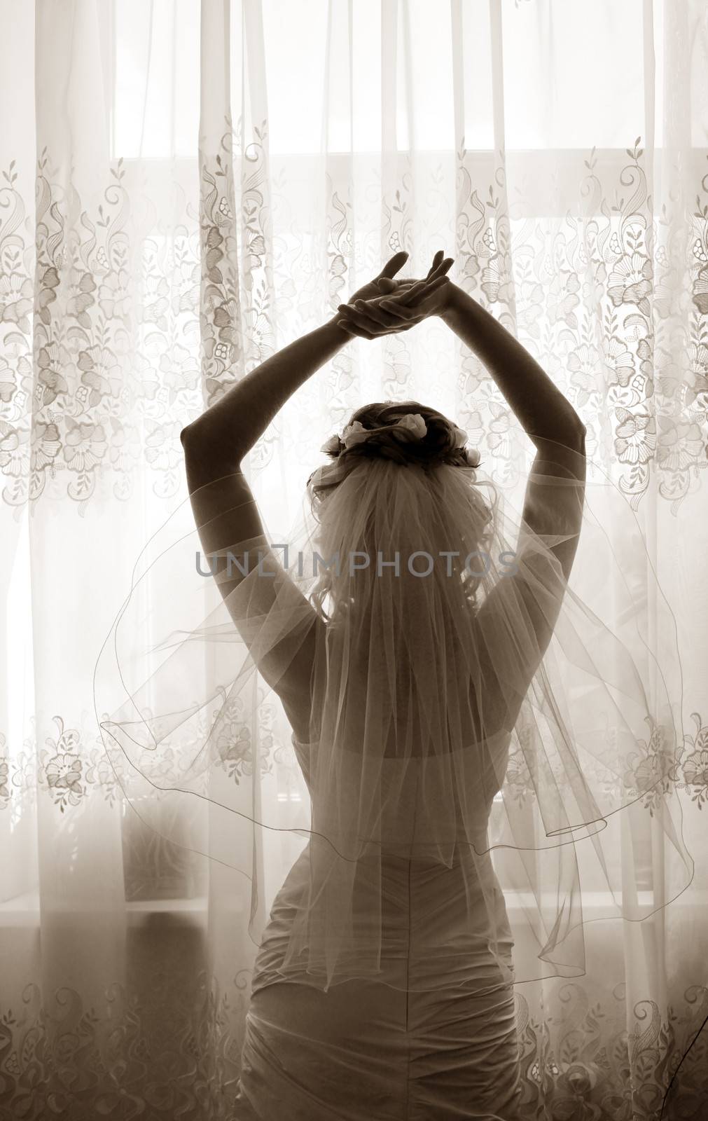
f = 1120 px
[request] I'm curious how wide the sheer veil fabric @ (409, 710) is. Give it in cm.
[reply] 76.6 centimetres
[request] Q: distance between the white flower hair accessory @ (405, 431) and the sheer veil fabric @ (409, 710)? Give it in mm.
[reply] 360 millimetres
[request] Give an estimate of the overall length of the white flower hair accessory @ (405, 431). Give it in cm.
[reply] 19.6 centimetres
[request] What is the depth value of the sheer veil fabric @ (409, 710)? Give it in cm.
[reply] 141.2 centimetres
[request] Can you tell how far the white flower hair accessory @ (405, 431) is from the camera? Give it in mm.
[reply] 1455 millimetres
